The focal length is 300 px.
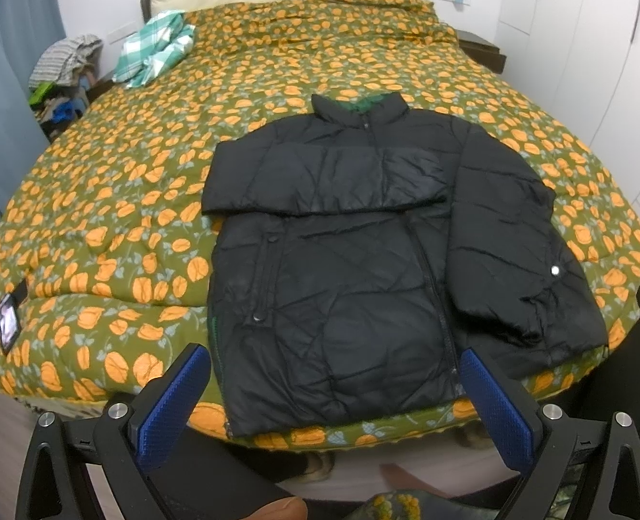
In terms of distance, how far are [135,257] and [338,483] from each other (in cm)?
66.1

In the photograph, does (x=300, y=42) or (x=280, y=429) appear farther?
(x=300, y=42)

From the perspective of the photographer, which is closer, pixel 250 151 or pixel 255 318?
pixel 255 318

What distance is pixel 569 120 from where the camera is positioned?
3.514 ft

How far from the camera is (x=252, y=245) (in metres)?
0.39

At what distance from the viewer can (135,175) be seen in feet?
1.84

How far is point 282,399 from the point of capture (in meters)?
0.26

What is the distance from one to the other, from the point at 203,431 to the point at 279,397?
0.357 ft

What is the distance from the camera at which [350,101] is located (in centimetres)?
67.2

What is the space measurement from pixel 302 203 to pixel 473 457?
2.405 ft

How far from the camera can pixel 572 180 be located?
1.528 ft

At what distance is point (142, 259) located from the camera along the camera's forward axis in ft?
1.38

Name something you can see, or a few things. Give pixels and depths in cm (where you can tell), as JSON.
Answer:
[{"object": "checked cloth", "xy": [156, 47], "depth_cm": 103.3}, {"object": "phone", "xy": [5, 322]}]

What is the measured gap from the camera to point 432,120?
0.56 metres

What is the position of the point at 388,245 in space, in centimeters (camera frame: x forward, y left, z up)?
(35.8, -8.4, 1.8)

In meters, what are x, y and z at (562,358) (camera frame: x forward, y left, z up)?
(0.234, -0.268, -0.109)

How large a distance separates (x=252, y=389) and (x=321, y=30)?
4.695 feet

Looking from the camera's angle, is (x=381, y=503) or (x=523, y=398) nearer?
(x=523, y=398)
